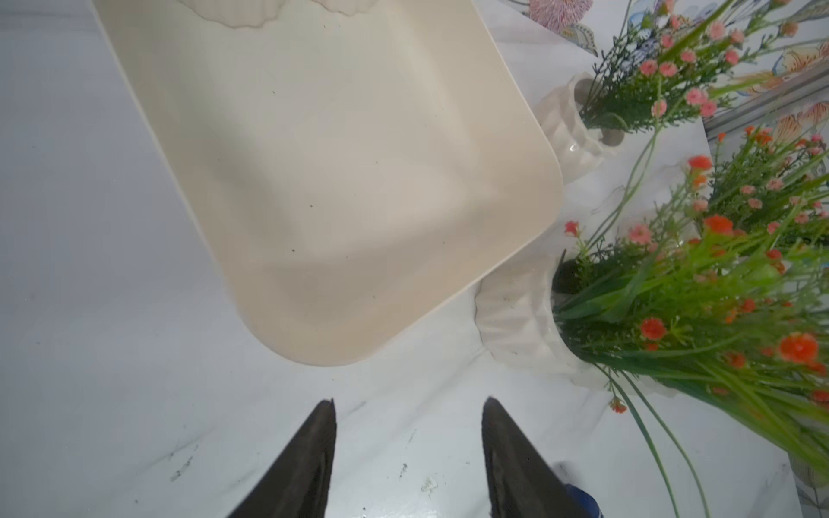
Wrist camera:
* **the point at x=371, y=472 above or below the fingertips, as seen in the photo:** Below.
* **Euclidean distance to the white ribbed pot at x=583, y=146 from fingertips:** 28.2 cm.
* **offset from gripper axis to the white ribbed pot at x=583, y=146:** Right by 16.3 cm / up by 4.8 cm.
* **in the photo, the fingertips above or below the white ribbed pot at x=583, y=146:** Below.
